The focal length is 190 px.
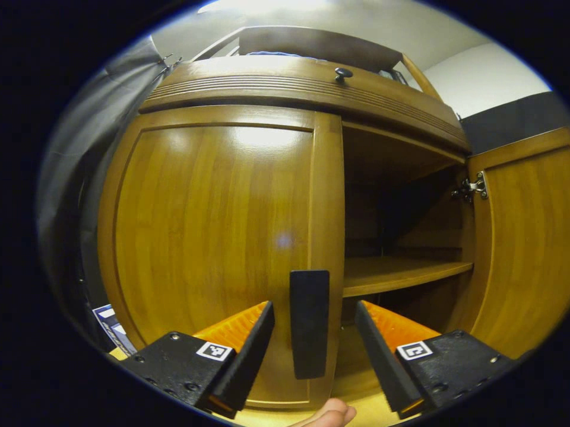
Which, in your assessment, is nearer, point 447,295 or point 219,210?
point 219,210

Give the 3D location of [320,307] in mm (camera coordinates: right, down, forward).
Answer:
(23, 77, 119)

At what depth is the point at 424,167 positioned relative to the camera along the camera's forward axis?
0.270m

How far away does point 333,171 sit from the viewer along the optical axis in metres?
0.160

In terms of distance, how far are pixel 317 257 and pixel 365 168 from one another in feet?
0.861

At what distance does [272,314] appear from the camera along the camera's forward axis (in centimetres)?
13.1

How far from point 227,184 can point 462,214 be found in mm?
355

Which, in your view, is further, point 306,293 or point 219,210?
point 219,210

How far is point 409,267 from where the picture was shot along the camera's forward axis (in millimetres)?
243

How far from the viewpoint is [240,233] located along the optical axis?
14.8cm

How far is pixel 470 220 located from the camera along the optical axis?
19.9cm

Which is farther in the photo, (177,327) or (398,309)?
(398,309)

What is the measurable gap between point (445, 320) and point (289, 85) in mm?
513

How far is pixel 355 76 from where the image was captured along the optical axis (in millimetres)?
189

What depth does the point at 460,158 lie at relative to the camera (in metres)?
0.202

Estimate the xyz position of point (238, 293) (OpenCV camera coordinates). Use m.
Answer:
(-0.041, 0.074, 0.141)

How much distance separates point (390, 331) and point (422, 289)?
1.168ft
